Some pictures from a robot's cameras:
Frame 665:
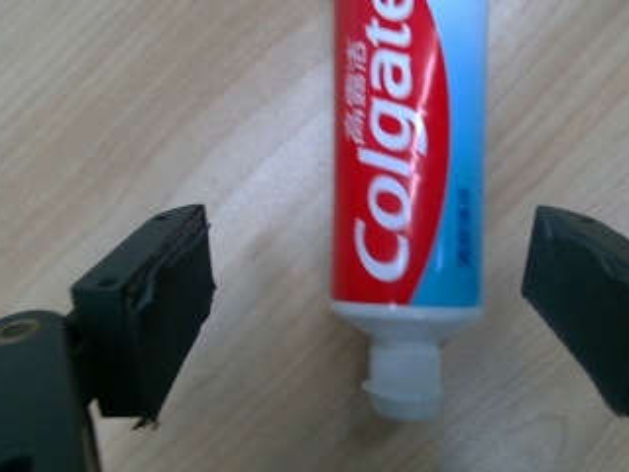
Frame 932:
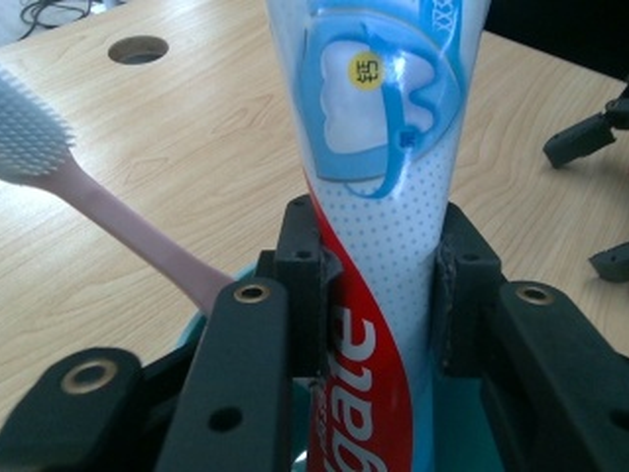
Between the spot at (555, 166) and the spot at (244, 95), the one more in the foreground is the spot at (555, 166).
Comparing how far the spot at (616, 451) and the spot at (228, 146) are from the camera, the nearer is the spot at (616, 451).
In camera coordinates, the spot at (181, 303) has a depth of 220 millimetres.
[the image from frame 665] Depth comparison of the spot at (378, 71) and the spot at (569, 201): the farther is the spot at (569, 201).
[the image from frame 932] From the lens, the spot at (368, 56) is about 69 millimetres away.
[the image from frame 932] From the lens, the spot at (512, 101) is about 337 millimetres away.
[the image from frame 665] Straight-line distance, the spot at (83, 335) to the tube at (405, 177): 68 millimetres.
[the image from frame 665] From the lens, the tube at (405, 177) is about 93 millimetres away.
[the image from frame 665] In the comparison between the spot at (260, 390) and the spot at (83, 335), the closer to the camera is the spot at (83, 335).
